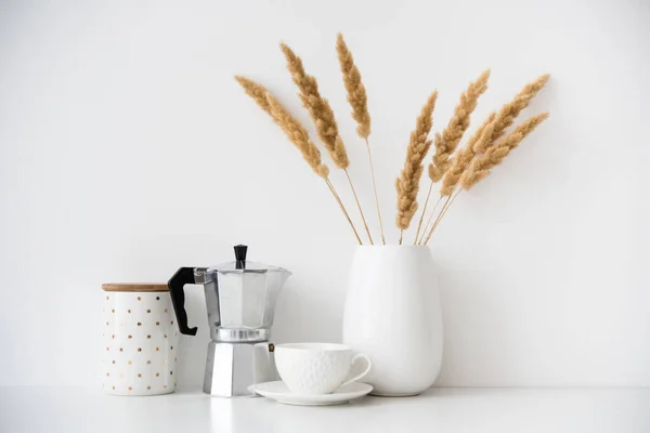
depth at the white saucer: 1.24 m
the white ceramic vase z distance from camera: 1.31 m
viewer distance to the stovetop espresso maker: 1.33 m
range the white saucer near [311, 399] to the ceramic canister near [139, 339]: 0.24 m
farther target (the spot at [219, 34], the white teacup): the spot at [219, 34]
